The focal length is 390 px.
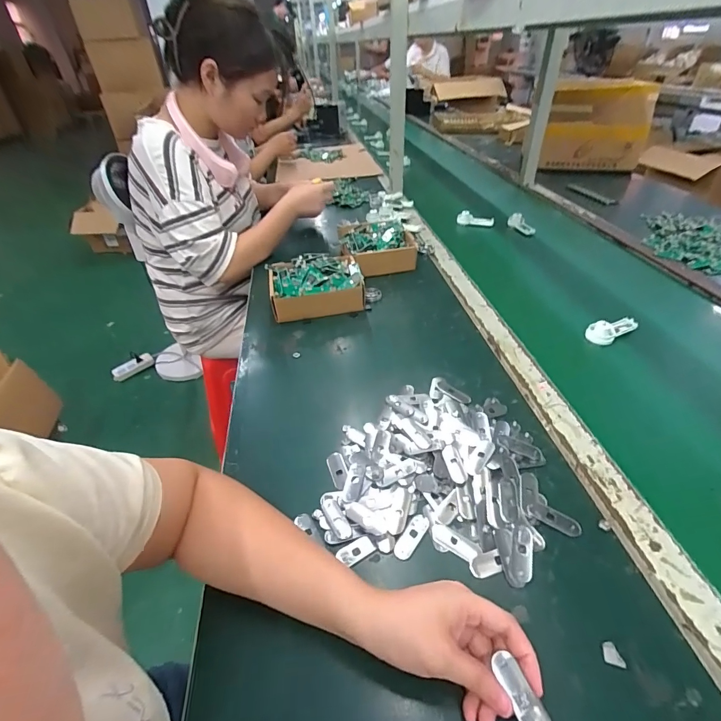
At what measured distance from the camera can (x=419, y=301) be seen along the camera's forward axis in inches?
28.25

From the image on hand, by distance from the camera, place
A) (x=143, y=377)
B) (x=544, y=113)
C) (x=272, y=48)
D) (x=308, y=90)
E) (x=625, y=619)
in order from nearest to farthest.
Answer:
(x=625, y=619), (x=272, y=48), (x=544, y=113), (x=143, y=377), (x=308, y=90)

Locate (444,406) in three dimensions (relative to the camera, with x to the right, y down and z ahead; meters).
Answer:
(0.111, 0.060, 0.514)

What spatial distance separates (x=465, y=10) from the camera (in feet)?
2.113

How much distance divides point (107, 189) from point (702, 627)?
5.053 ft

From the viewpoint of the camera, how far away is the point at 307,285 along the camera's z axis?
2.218ft

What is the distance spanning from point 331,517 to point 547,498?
0.753 ft

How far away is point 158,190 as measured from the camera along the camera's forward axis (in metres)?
0.747

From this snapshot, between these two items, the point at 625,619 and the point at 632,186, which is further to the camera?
the point at 632,186

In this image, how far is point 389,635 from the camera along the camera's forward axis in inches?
11.16

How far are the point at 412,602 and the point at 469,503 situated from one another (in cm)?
13.7

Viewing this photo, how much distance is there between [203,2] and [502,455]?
2.872 ft

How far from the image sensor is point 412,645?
10.90 inches

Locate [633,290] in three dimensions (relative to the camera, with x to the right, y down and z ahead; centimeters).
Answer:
(52.7, -13.5, 75.5)

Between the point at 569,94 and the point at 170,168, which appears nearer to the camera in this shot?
the point at 170,168

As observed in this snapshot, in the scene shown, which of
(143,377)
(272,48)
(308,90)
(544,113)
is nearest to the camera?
(272,48)

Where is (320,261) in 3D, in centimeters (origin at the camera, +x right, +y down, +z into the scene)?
(-7.2, -17.7, 70.0)

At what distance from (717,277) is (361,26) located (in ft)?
4.422

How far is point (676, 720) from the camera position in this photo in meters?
0.278

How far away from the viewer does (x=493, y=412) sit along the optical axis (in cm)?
50.8

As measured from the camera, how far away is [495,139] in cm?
178.1

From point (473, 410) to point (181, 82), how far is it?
82.3 centimetres

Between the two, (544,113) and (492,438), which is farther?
(544,113)
